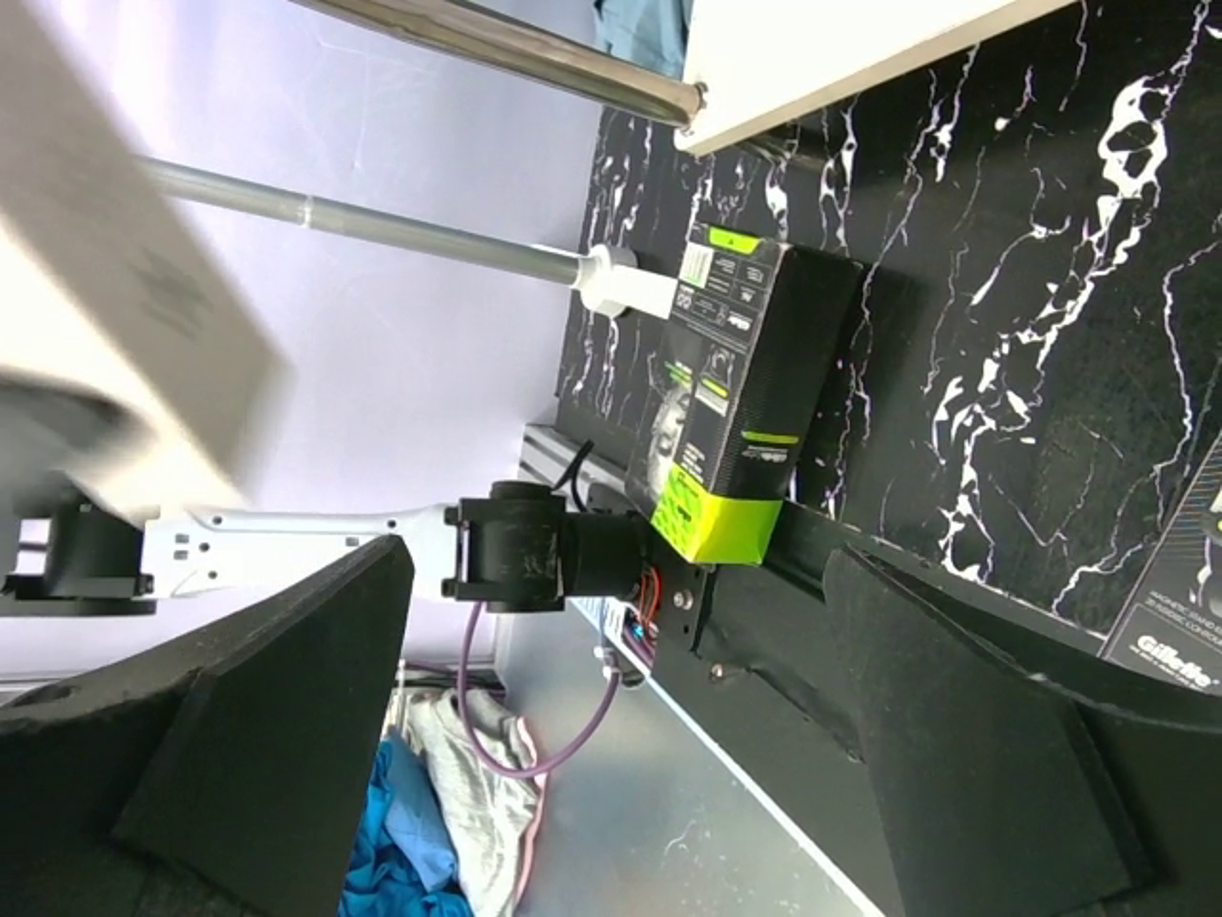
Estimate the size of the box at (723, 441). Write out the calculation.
Real size ~ 17.9 cm
Opposite edges: (690, 561), (779, 243)
Size in the image = sqrt((779 - 690)**2 + (561 - 243)**2) = 330 px
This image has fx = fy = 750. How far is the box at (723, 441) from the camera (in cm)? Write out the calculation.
Depth = focal length * real size / size in the image = 750 * 17.9 / 330 = 40.7 cm
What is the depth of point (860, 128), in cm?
40.5
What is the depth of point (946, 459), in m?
0.339
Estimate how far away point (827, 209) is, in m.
0.424
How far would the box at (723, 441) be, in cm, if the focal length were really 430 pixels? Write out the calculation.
Depth = focal length * real size / size in the image = 430 * 17.9 / 330 = 23.3 cm
